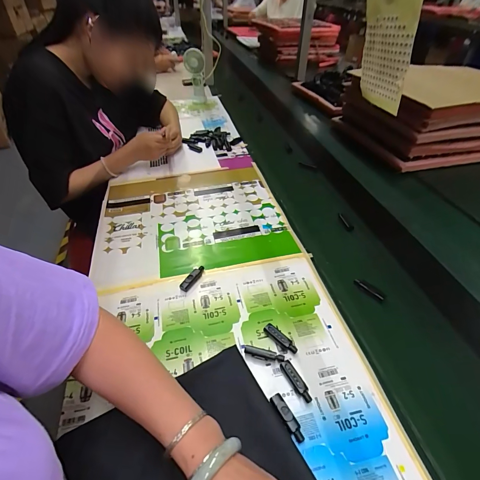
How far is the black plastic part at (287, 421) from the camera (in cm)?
36.2
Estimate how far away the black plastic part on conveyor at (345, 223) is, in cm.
66.0
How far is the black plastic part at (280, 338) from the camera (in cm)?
43.7
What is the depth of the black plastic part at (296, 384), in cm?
39.4
